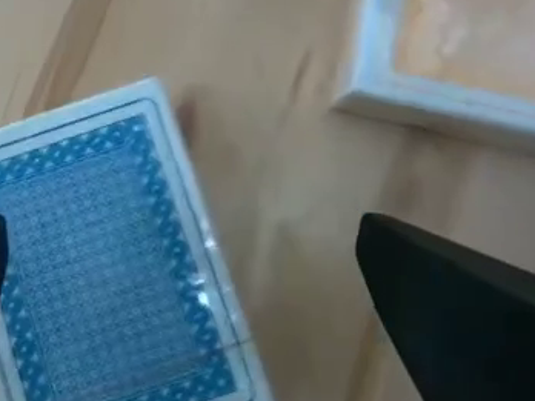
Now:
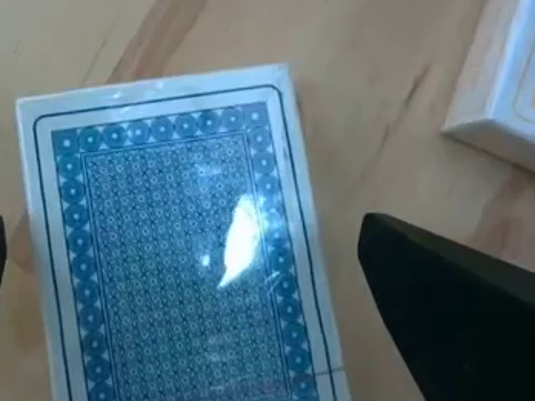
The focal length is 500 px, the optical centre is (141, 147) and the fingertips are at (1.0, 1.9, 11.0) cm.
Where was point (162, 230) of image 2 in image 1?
[69, 240]
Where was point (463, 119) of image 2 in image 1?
[339, 93]
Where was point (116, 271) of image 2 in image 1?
[34, 282]
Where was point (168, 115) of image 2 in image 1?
[60, 141]
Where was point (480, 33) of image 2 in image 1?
[349, 11]
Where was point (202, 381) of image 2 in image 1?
[123, 368]
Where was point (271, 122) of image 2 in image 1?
[151, 130]
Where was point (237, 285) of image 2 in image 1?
[141, 278]
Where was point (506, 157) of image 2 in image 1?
[395, 121]
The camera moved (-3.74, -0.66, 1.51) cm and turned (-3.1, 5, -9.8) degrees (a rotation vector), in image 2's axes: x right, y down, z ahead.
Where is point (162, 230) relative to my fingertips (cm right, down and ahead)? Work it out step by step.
In image 1: (69, 240)
Lens distortion: small
Without the rotation = (69, 240) rotated by (3.1, -5, 9.8) degrees = (12, 196)
Shift in x = 12 - 162 = -150 px
Pixels from centre = 12 - 141 = -129 px
Depth = (focal length * move right - pixels from centre * move ahead) / shift = (500 * (-3.74) - (-129) * 1.51) / (-150) = (-1870 - (-194.79)) / (-150) = -1675.21 / (-150) = 11.2 cm
Right of the camera = (x - centre x) * depth / focal length = (162 - 141) * 11.2 / 500 = 0.5 cm
Down from the camera = (y - centre y) * depth / focal length = (230 - 147) * 11.2 / 500 = 1.9 cm
Offset = (right, down, depth) - fingertips = (0.5, 1.9, 11.2) - (1.0, 1.9, 11.0) = (-0.5, 0.0, 0.2) cm
Between the fingers? yes
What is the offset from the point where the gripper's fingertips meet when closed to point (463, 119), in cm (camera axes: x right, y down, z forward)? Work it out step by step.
In image 1: (339, 93)
Lens distortion: small
Without the rotation = (339, 93) rotated by (3.1, -5, 9.8) degrees = (300, 98)
Shift in x = 300 - 463 = -163 px
Pixels from centre = 300 - 141 = 159 px
Depth = (focal length * move right - pixels from centre * move ahead) / shift = (500 * (-3.74) - 159 * 1.51) / (-163) = (-1870 - 240.09) / (-163) = -2110.09 / (-163) = 12.9 cm
Right of the camera = (x - centre x) * depth / focal length = (463 - 141) * 12.9 / 500 = 8.3 cm
Down from the camera = (y - centre y) * depth / focal length = (119 - 147) * 12.9 / 500 = -0.7 cm
Offset = (right, down, depth) - fingertips = (8.3, -0.7, 12.9) - (1.0, 1.9, 11.0) = (7.3, -2.6, 1.9) cm
Between the fingers? no
